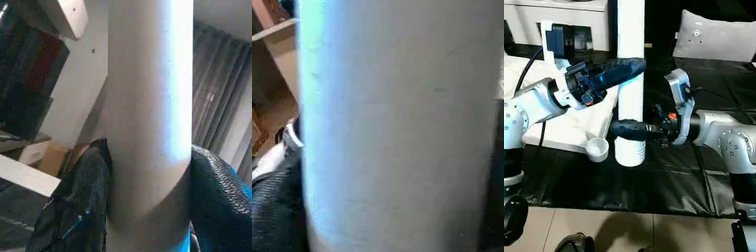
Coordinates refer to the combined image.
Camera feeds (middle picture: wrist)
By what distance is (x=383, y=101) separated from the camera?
0.221 feet

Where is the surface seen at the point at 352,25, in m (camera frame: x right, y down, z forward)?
(-0.005, -0.019, 0.065)

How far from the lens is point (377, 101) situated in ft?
0.22

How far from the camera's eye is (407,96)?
67 millimetres

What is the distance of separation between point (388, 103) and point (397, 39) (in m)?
0.01

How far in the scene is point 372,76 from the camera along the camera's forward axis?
6.6 centimetres

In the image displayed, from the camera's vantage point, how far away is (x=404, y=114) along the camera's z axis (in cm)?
6.8

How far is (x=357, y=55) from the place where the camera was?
2.60 inches

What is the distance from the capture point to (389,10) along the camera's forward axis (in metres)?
0.06

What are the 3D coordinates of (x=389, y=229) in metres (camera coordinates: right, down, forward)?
(0.002, 0.023, 0.074)

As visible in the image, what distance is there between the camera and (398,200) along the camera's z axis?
0.238 ft
